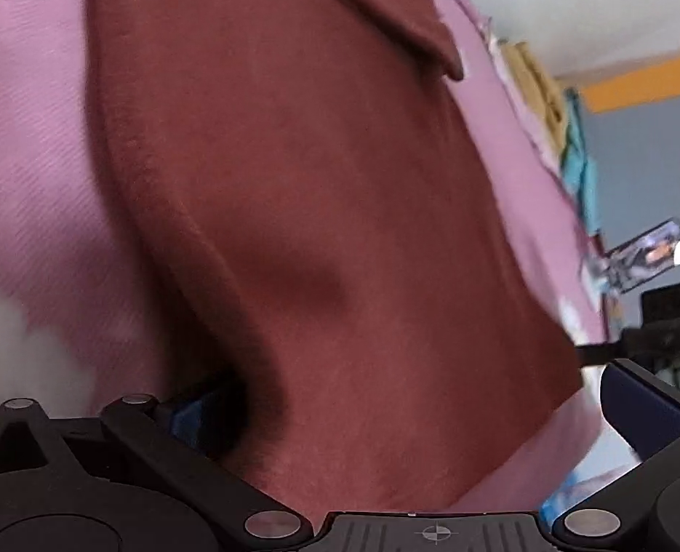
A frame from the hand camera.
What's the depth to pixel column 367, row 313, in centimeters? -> Around 22.7 cm
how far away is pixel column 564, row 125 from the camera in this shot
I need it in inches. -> Around 36.5 in
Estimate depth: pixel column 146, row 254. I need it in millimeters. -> Around 155 mm
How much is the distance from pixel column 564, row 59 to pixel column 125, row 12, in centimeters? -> Around 123.0 cm
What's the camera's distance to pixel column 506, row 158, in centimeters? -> Around 62.9 cm
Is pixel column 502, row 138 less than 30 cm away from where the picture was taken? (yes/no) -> No
